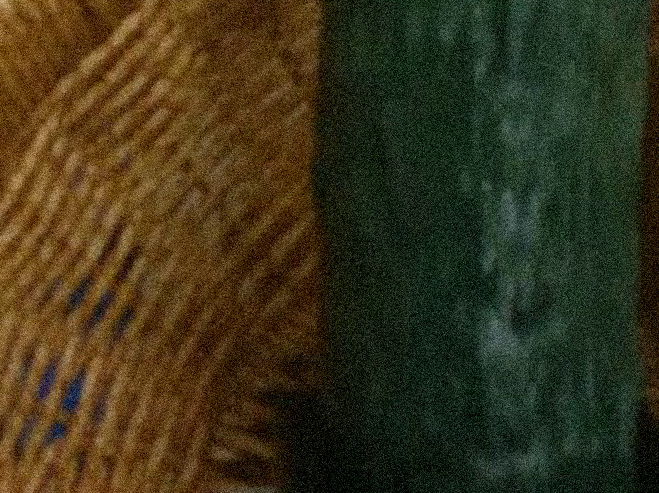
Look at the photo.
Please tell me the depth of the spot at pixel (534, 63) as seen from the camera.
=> about 5.2 in
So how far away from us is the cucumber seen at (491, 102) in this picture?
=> about 5.2 in
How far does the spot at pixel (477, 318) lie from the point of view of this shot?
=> about 5.3 in
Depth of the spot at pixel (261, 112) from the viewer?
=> about 8.9 in
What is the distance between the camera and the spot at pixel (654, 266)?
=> about 8.7 in
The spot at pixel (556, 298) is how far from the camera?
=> about 5.4 in
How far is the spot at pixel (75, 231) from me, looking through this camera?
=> about 8.7 in
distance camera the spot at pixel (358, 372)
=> about 5.5 in
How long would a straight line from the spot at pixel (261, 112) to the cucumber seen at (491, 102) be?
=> about 3.8 in
